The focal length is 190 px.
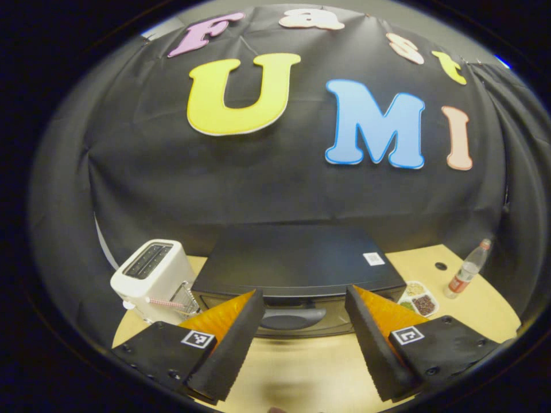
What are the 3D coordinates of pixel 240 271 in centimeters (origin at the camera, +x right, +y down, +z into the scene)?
(-5.9, 12.0, 28.0)

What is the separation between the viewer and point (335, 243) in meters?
0.349

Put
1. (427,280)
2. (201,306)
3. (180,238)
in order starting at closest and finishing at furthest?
1. (201,306)
2. (427,280)
3. (180,238)

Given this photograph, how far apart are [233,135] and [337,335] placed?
612 mm

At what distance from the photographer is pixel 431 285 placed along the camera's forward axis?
352 millimetres

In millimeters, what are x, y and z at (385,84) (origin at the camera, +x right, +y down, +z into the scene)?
(326, -451, 376)

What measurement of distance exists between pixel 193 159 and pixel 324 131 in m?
0.377

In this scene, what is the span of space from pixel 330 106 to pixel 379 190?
0.320 meters

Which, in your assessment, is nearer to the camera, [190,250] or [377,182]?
[377,182]

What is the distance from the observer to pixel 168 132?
1.479 ft

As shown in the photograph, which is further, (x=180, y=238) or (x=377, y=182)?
(x=180, y=238)

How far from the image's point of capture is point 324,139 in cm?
45.7

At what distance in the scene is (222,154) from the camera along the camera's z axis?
47.6 cm

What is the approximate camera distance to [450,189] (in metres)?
0.468

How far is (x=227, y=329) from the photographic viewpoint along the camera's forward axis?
8.4 cm

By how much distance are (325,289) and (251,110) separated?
49.0cm

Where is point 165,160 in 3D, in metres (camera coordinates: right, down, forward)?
(-0.348, -0.162, 0.481)

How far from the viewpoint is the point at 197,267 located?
1.821 ft

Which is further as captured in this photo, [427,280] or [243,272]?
[427,280]

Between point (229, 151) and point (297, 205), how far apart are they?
25.7 cm

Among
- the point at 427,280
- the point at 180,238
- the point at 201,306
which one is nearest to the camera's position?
the point at 201,306

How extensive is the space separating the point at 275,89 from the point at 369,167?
1.223 feet

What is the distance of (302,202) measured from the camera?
520 millimetres
